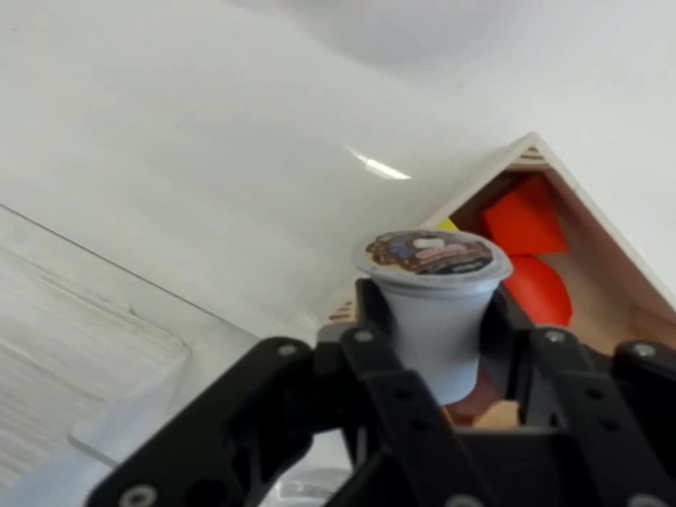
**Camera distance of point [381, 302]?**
around 150 millimetres

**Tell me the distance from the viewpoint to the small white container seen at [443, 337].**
around 149 millimetres

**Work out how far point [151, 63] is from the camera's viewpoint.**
around 306 millimetres

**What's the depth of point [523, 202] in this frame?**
around 250 millimetres

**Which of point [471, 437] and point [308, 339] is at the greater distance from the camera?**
point [308, 339]

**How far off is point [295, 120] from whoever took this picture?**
around 299 millimetres

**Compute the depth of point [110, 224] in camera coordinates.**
around 320 millimetres

